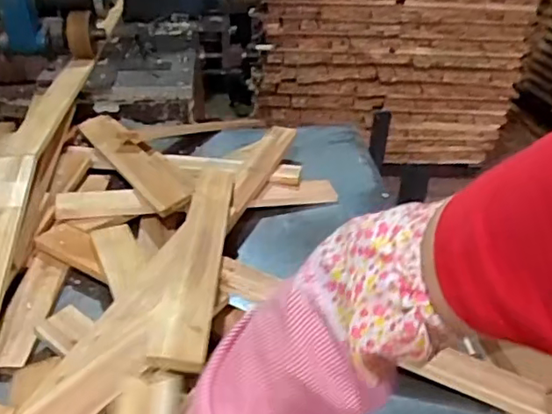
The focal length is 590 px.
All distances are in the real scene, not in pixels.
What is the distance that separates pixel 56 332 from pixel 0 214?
0.231 metres

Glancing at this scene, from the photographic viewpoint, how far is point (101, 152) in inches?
45.01

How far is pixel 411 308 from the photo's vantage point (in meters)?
0.334

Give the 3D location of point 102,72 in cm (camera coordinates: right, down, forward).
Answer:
(-39.6, -30.7, 133.6)

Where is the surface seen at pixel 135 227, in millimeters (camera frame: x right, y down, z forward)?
(-238, 35, 995)

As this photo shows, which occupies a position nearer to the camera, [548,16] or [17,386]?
[17,386]

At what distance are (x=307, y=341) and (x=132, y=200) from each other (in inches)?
25.55

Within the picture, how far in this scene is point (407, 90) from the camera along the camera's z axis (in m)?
2.008

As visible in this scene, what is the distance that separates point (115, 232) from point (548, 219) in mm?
729

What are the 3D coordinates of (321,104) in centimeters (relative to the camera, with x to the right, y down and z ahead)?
(16.5, -36.9, 212.8)

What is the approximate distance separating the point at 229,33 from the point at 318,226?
1069 millimetres

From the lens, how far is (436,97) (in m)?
2.024

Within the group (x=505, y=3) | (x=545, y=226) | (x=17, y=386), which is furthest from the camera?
(x=505, y=3)

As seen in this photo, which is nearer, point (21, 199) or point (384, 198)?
point (21, 199)

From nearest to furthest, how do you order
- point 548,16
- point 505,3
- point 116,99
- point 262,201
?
point 262,201 → point 116,99 → point 505,3 → point 548,16

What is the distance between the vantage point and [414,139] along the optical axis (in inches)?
83.47

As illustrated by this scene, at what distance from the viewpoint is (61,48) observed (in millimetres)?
1396

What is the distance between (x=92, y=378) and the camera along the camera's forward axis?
0.631m

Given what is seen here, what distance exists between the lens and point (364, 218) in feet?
1.307

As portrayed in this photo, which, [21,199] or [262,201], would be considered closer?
[21,199]

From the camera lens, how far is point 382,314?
0.347m

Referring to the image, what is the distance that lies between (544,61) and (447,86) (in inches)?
26.32

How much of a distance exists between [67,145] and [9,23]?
321mm
